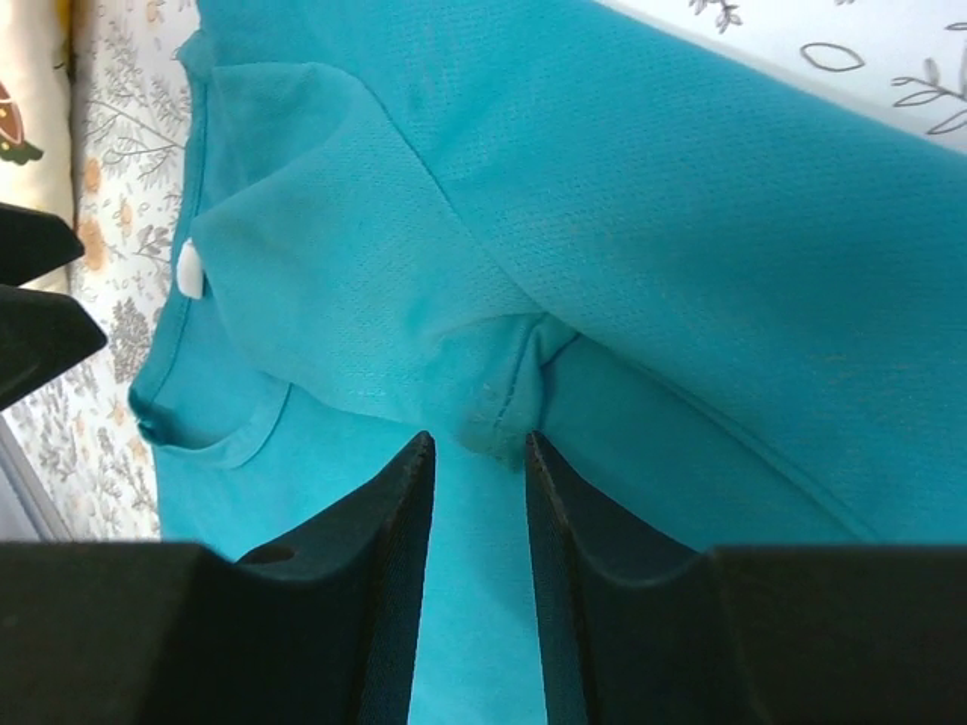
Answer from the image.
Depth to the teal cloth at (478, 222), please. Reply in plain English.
From where the picture was taken, the teal cloth is about 14.3 centimeters away.
